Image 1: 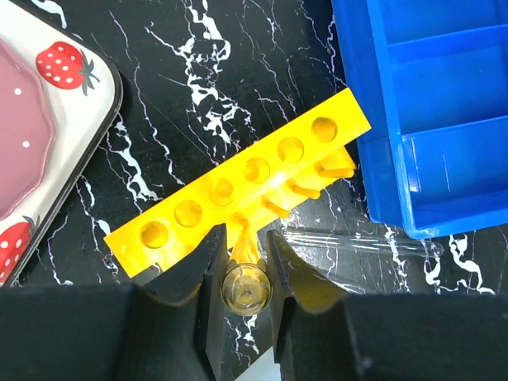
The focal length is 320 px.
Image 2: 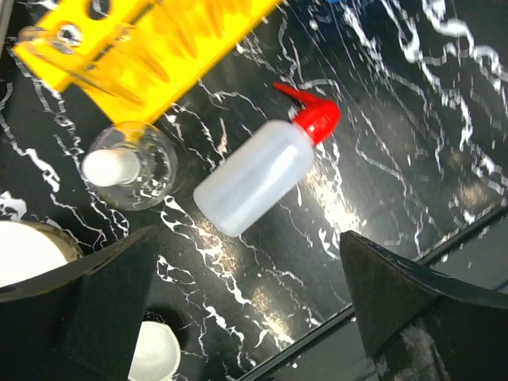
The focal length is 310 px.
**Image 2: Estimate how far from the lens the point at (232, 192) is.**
26.4 cm from the camera.

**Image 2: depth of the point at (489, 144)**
The point at (489, 144) sits about 31.1 cm away.

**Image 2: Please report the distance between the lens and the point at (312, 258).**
It's roughly 32.1 cm from the lens.

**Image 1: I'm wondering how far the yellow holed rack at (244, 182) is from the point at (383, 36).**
Looks like 16.7 cm.

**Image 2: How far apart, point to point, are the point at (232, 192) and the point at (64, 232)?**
17.1 cm or so.

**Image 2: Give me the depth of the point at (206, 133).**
Looks like 31.3 cm.

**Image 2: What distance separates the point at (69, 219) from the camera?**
The point at (69, 219) sits about 32.0 cm away.

